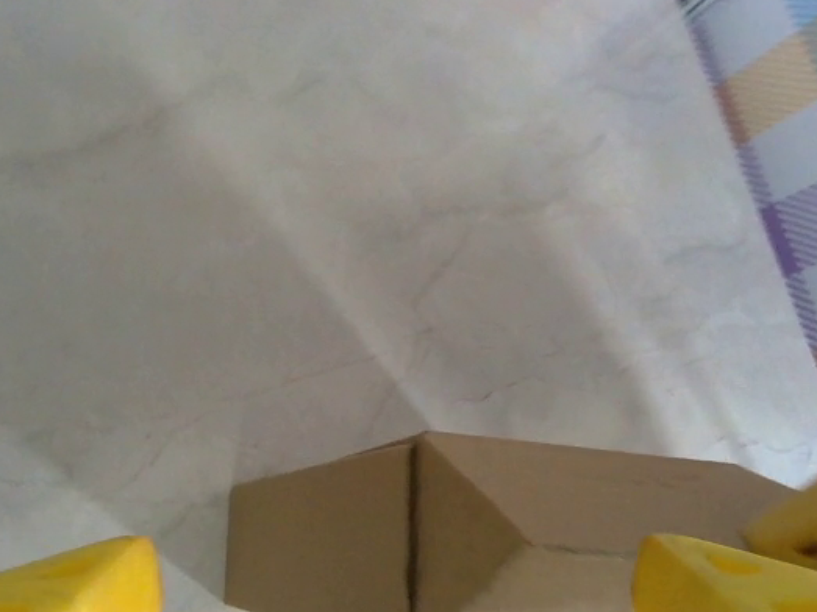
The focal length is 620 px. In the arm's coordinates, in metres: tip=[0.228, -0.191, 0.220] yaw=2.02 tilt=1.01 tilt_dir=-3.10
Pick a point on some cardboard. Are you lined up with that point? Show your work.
Cardboard: pixel (419, 545)
Where the gripper would land if lowered vertically: (130, 603)
Gap right in the image: about 0.037 m
Gap up in the image: about 0.011 m
Image right, in the arm's axes = (cos(yaw), sin(yaw)) = (cos(2.02), sin(2.02)) = (-0.434, 0.901)
Image up, in the arm's axes = (-sin(yaw), cos(yaw)) = (-0.901, -0.434)
Move = gap right * image right + gap up * image up = 0.037 * (-0.434, 0.901) + 0.011 * (-0.901, -0.434) = (-0.026, 0.029) m
Goal = tip + move = (0.228, -0.191) + (-0.026, 0.029) = (0.202, -0.162) m
Distance to move = sqrt((-0.026)^2 + 0.029^2) = 0.039 m
Lined up (within 0.02 m)? 0.039 >= 0.02, so no
